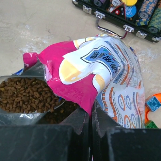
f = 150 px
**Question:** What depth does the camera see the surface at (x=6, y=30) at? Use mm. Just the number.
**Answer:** 485

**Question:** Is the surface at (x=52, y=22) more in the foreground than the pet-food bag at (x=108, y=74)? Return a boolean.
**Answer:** False

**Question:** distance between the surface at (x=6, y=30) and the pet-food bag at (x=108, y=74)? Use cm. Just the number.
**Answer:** 46.3

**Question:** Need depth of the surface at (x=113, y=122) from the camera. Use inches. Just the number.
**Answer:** 3.3

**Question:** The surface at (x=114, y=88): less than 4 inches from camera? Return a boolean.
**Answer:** False

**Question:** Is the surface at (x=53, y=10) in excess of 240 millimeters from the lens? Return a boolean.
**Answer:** True

